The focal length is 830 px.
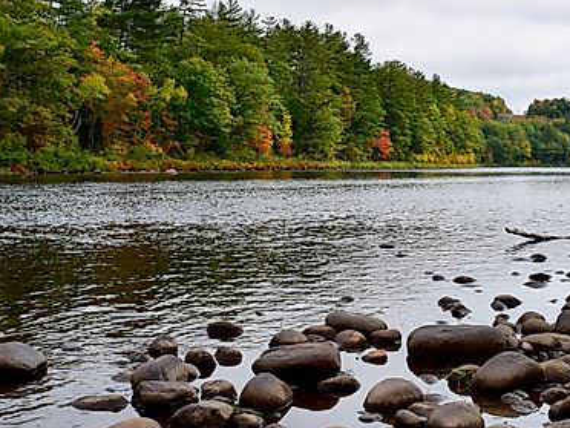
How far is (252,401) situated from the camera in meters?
9.53

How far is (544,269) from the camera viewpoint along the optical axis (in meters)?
20.0

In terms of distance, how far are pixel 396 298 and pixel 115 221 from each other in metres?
15.6

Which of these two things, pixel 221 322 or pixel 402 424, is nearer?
pixel 402 424

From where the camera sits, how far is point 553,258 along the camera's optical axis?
866 inches

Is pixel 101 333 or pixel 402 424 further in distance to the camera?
pixel 101 333

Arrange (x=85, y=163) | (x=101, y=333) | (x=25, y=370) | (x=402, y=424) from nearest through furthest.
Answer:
1. (x=402, y=424)
2. (x=25, y=370)
3. (x=101, y=333)
4. (x=85, y=163)

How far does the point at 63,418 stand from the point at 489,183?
64.3m

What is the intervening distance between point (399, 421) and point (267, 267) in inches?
448

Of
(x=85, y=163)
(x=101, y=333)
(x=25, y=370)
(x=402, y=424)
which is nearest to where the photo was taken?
(x=402, y=424)

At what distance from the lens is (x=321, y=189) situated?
52.5 metres

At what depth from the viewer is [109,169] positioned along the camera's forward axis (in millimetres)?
68246

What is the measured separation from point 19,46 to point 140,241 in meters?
42.1

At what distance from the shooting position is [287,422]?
9.05m

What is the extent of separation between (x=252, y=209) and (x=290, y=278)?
57.1 ft

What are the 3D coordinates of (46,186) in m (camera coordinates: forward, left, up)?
(47.45, 13.10, 1.58)

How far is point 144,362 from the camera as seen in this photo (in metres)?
11.4

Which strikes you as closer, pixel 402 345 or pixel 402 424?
pixel 402 424

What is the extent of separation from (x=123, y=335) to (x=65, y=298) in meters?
3.26

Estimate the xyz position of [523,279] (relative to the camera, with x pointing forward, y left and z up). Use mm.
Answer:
(18227, -5336, -1478)

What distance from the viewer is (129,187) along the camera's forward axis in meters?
48.5

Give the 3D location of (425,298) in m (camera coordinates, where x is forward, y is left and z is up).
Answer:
(16.02, -2.74, -1.63)

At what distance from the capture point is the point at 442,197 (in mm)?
48370
